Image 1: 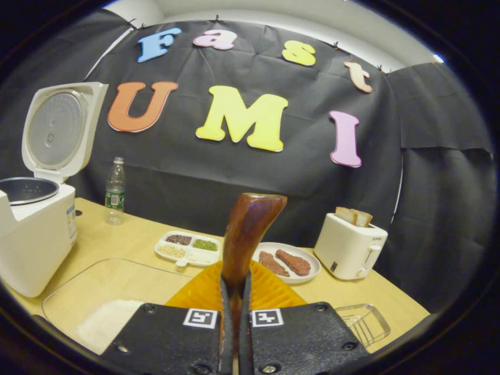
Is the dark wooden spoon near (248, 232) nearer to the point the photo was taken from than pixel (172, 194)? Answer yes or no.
yes
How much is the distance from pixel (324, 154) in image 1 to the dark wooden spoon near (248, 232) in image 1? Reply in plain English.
Estimated: 765 mm.
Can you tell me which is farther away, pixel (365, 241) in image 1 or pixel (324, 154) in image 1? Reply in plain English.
The more distant is pixel (324, 154) in image 1.
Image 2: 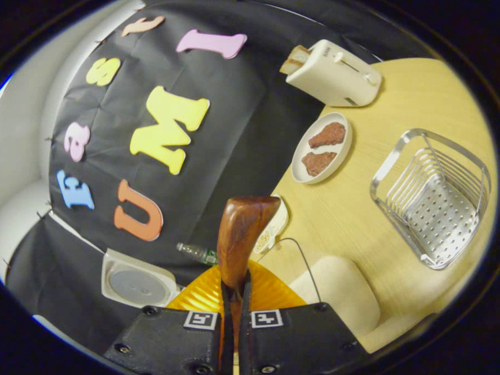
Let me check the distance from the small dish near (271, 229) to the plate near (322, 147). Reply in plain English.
281 mm or so.
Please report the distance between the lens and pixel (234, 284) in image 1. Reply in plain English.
Looks like 99 mm.
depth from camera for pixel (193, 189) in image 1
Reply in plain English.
It's roughly 675 mm from the lens.
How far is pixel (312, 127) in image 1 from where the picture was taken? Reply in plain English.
Close to 740 mm.
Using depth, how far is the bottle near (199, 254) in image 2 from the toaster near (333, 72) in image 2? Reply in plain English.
approx 733 mm
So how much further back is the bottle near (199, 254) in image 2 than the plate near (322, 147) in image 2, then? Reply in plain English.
It's 180 mm deeper.
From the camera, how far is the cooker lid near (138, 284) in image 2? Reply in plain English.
Depth: 381 mm.
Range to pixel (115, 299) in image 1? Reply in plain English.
About 154 mm.
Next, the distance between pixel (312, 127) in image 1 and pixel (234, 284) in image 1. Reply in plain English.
807 mm
